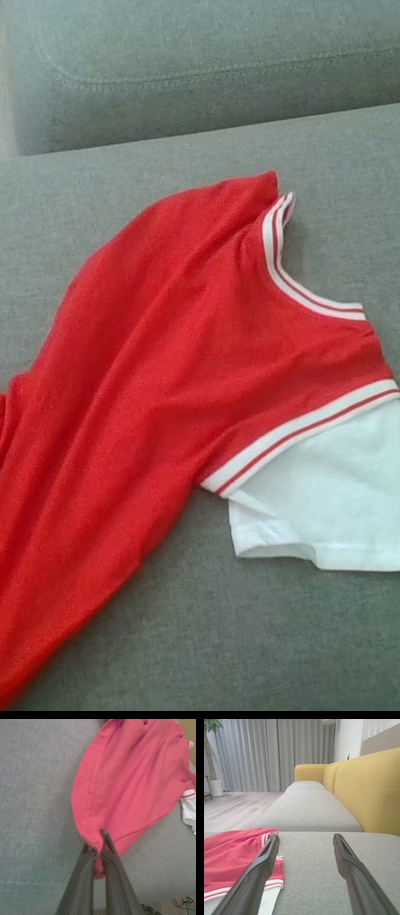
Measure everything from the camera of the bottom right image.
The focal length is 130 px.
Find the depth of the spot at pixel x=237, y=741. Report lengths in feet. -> 11.1 ft
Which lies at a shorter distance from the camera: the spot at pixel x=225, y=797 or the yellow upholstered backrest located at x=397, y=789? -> The yellow upholstered backrest located at x=397, y=789
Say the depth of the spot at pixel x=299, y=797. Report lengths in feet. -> 3.5 ft
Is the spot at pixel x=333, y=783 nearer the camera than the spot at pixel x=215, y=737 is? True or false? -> True
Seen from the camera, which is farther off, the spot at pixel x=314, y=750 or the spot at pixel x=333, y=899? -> The spot at pixel x=314, y=750
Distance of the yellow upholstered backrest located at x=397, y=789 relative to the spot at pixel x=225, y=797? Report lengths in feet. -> 10.7 ft
